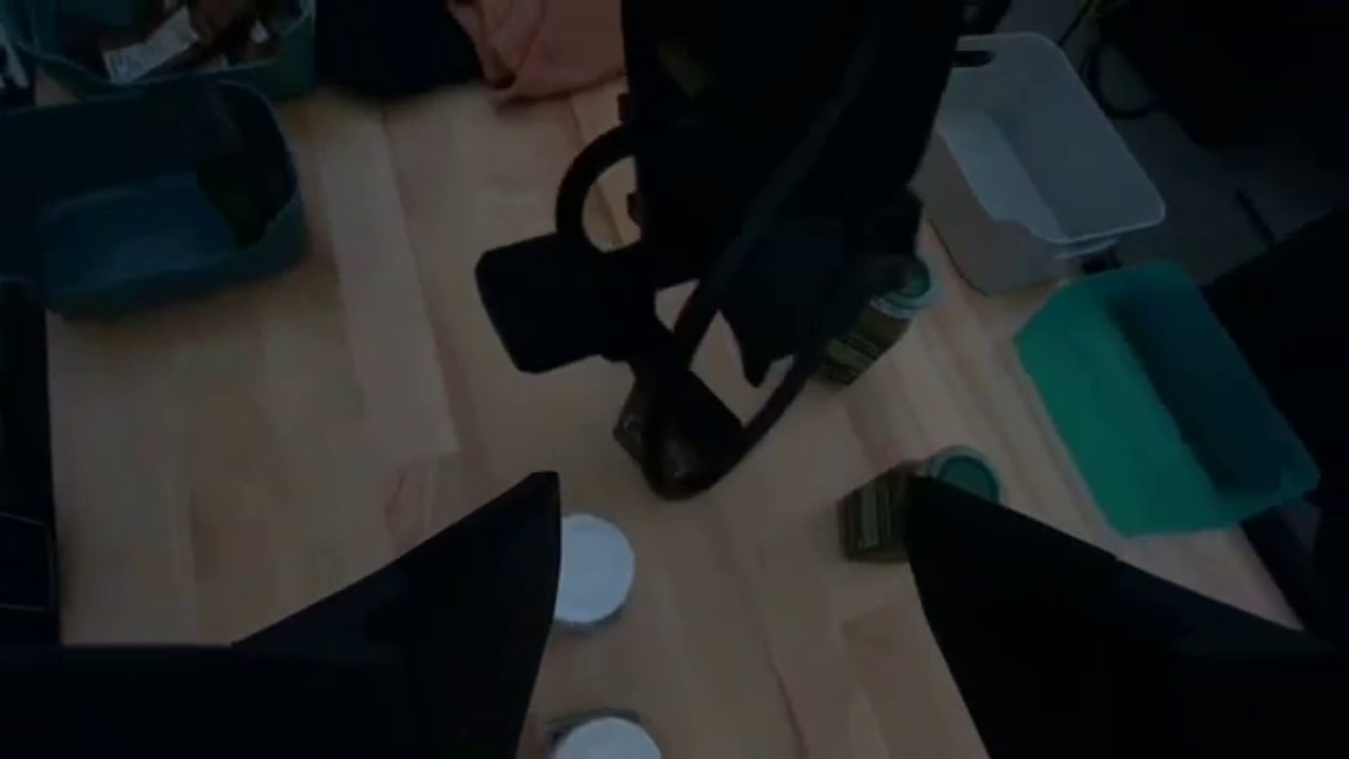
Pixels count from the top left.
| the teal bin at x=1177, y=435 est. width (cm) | 14.1 |
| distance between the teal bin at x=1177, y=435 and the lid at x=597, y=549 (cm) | 48.7 |
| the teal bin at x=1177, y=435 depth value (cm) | 53.0 |
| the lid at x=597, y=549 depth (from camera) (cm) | 29.1 |
